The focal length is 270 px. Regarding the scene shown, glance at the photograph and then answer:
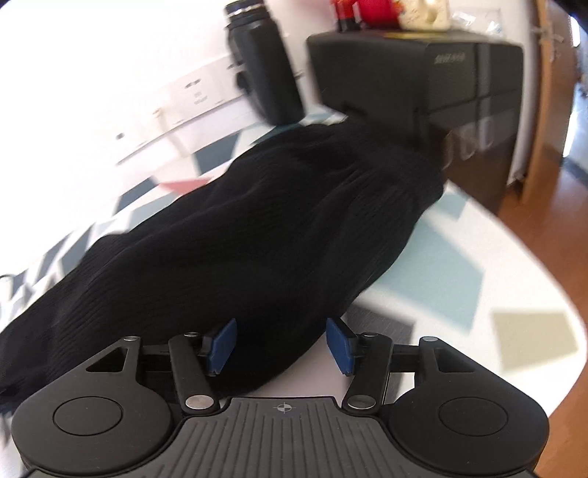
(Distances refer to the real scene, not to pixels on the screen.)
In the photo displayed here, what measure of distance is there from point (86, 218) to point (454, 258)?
641 millimetres

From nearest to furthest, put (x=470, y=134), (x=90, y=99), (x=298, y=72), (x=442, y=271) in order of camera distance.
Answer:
(x=442, y=271)
(x=470, y=134)
(x=90, y=99)
(x=298, y=72)

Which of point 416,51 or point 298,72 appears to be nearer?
point 416,51

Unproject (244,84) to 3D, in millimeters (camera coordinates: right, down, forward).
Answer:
(-68, -324, 447)

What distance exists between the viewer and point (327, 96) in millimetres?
448

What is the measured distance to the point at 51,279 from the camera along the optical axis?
386 millimetres

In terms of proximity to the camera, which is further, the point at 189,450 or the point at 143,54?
the point at 143,54

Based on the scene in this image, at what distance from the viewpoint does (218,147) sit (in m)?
0.465

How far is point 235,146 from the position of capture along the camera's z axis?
443 millimetres

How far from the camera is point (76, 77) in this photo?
12.59 inches

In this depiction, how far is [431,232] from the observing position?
0.216m

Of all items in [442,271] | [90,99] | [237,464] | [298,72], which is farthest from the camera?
[298,72]

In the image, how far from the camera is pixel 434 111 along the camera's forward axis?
0.862ft

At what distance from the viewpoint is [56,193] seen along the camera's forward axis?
0.443 m

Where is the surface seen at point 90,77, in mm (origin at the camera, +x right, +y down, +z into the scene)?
(-352, -330, 335)

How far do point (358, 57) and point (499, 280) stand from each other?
0.339 metres

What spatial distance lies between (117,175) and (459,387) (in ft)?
2.014

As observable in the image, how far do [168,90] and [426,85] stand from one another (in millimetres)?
433

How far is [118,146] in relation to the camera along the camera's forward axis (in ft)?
1.471

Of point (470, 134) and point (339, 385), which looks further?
point (470, 134)

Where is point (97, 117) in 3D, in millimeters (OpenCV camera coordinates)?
(-353, -266, 392)

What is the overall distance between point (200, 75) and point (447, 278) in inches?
19.98

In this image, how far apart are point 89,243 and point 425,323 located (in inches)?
20.09
